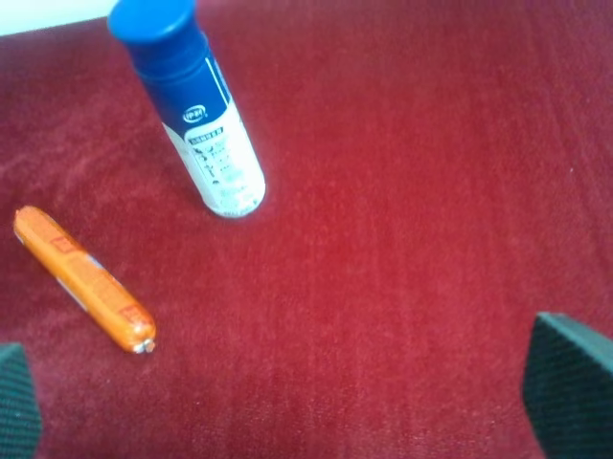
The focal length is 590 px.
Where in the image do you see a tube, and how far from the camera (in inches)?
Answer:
(84, 277), 16.7 in
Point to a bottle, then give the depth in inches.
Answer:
(196, 115), 14.6 in
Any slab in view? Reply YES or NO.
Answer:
NO.
